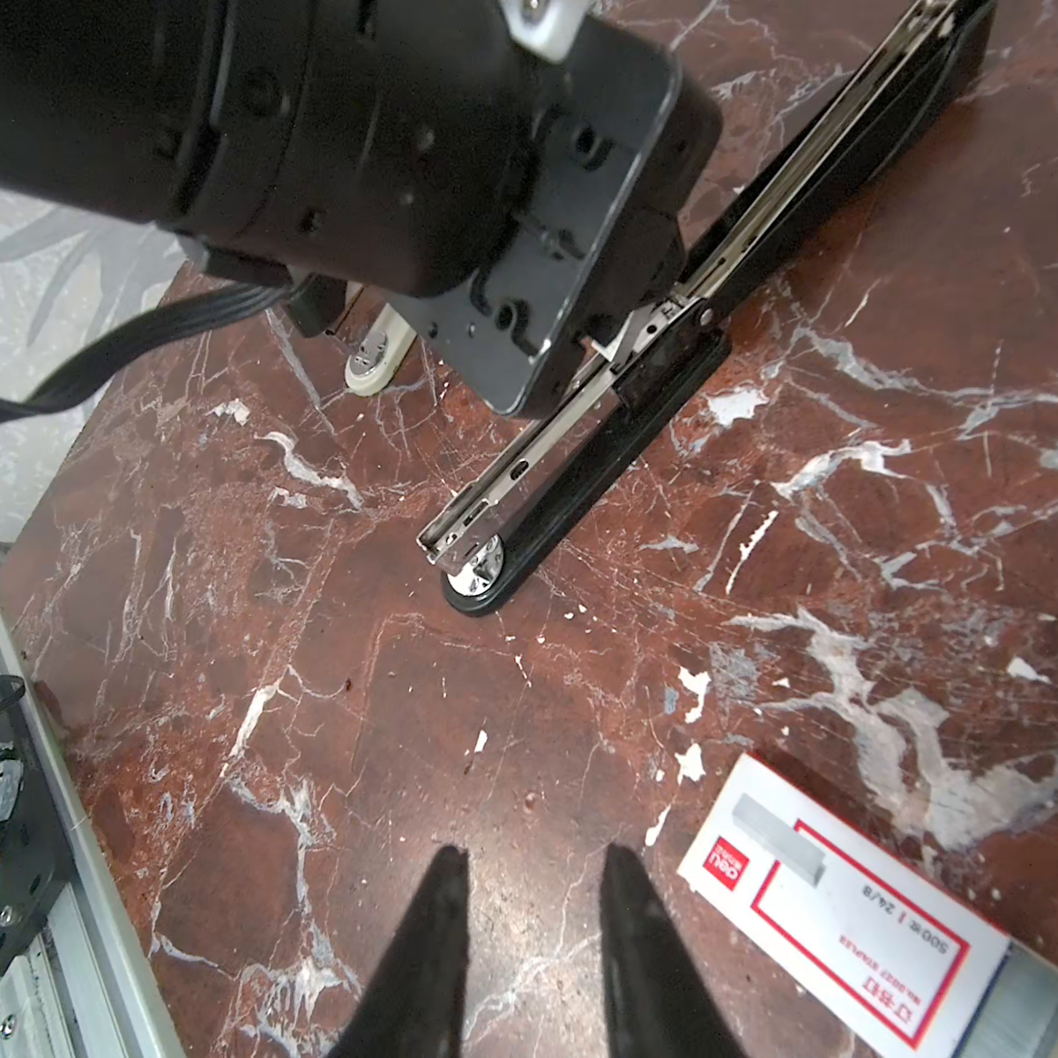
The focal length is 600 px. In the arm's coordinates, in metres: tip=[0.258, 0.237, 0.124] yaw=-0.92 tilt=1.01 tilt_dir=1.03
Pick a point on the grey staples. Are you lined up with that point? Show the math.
Grey staples: pixel (1025, 999)
Spot straight below the gripper: (696, 852)
Offset right in the picture ≈ 0.072 m
Offset up in the picture ≈ -0.028 m
Picture right, in the arm's axes = (cos(yaw), sin(yaw)) = (cos(-0.92), sin(-0.92)) = (0.606, -0.796)
Picture up, in the arm's axes = (-sin(yaw), cos(yaw)) = (0.796, 0.606)
Move = offset right · picture right + offset up · picture up = 0.072 · (0.606, -0.796) + (-0.028) · (0.796, 0.606) = (0.021, -0.074) m
New position = tip + move = (0.258, 0.237) + (0.021, -0.074) = (0.279, 0.163) m
Distance to move = √(0.021² + (-0.074)²) = 0.077 m
Lined up (within 0.02 m)? 0.077 ≥ 0.02, so no
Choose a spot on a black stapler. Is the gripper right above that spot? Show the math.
Black stapler: pixel (582, 459)
Spot straight below the gripper: (696, 852)
Offset right in the picture ≈ -0.030 m
Offset up in the picture ≈ 0.137 m
Picture right, in the arm's axes = (cos(yaw), sin(yaw)) = (cos(-0.92), sin(-0.92)) = (0.606, -0.796)
Picture up, in the arm's axes = (-sin(yaw), cos(yaw)) = (0.796, 0.606)
Move = offset right · picture right + offset up · picture up = -0.030 · (0.606, -0.796) + 0.137 · (0.796, 0.606) = (0.091, 0.107) m
New position = tip + move = (0.258, 0.237) + (0.091, 0.107) = (0.349, 0.344) m
Distance to move = √(0.091² + 0.107²) = 0.140 m
Lined up (within 0.02 m)? 0.140 ≥ 0.02, so no
